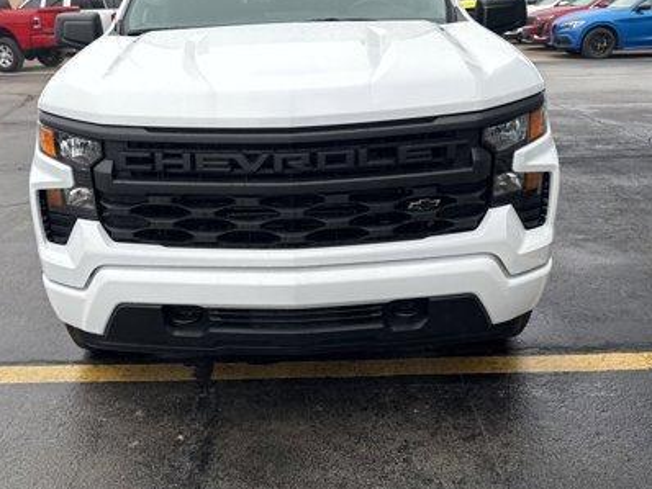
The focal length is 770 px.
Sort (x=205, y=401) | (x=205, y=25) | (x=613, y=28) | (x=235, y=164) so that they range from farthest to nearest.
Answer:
(x=613, y=28), (x=205, y=25), (x=205, y=401), (x=235, y=164)

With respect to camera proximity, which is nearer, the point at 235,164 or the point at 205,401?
the point at 235,164

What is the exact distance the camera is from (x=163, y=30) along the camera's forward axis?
12.9ft

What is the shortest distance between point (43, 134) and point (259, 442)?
1477 millimetres

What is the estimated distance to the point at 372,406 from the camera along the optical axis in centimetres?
329

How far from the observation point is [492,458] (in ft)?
9.62

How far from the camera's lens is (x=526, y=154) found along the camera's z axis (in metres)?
2.92

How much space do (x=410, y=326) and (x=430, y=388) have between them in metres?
0.74

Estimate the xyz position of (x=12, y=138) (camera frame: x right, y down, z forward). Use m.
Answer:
(-4.05, -1.38, 9.70)

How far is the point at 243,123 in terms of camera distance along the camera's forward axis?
262cm

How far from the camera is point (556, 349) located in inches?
150

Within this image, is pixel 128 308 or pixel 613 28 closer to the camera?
pixel 128 308

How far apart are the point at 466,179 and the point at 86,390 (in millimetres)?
1934

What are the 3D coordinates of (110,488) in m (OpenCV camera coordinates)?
(-0.78, 0.89, 2.74)

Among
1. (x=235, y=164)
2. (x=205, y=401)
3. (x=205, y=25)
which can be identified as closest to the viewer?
(x=235, y=164)

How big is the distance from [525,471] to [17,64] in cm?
1895

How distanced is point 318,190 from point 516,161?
762 millimetres

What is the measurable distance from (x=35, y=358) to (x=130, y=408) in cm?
75

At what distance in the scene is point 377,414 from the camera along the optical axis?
10.6ft

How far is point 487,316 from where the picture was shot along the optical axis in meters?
2.88

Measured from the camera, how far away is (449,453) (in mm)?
2958

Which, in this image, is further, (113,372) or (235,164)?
(113,372)

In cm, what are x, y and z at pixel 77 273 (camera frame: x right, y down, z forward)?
(-94, 11, 286)
